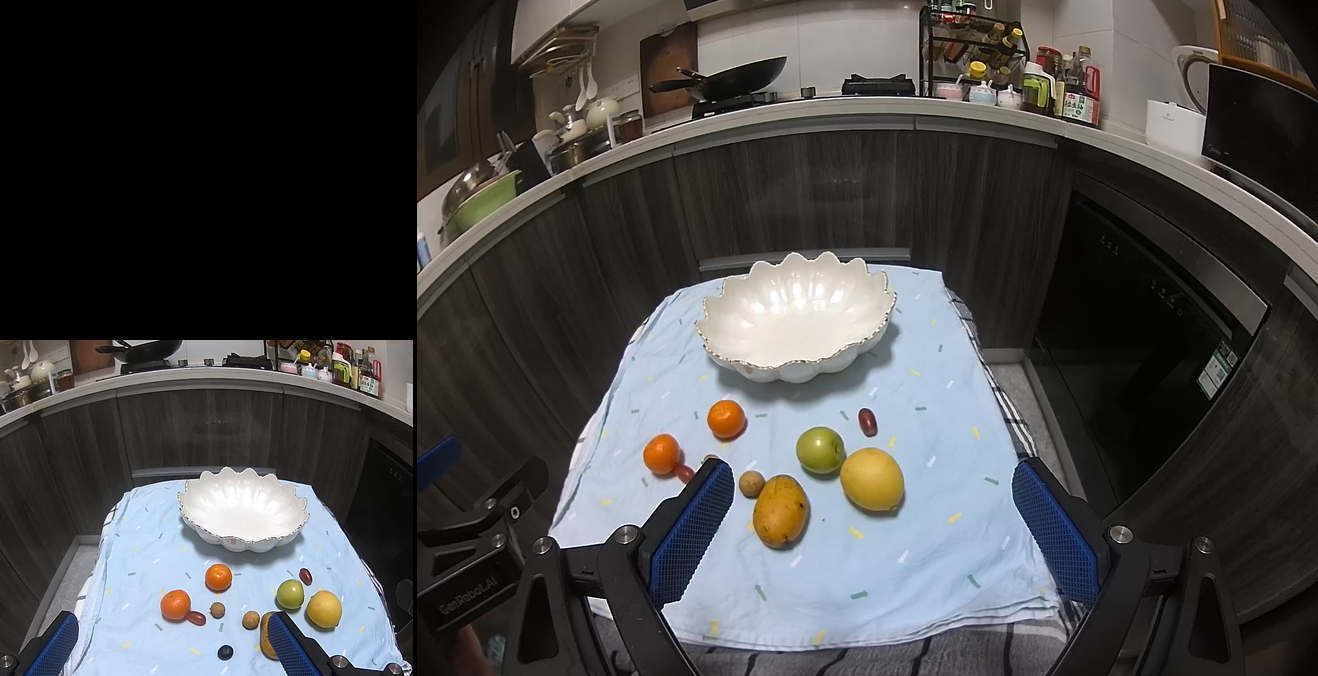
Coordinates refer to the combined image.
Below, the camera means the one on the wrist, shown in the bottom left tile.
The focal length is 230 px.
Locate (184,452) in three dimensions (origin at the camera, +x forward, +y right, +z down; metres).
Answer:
(0.850, -0.079, -0.210)

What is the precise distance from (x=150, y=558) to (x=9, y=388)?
4.614 ft

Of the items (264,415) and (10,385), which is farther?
(10,385)

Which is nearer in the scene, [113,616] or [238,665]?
[238,665]

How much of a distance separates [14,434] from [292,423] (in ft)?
3.333

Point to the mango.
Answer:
(265, 639)

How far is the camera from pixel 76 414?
728 millimetres

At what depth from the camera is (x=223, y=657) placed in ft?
0.850

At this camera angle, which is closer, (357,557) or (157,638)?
(157,638)

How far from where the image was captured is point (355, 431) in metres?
0.770

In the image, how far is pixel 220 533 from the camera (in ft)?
1.573

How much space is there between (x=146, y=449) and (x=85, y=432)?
0.845ft

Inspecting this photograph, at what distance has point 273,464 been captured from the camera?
0.877 meters

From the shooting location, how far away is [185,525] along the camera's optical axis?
50.4cm

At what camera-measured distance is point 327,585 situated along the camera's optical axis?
36.7cm

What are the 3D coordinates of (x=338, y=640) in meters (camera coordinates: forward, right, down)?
(0.273, 0.216, 0.190)

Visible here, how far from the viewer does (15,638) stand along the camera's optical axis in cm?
50.7

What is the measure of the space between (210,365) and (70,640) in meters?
0.917
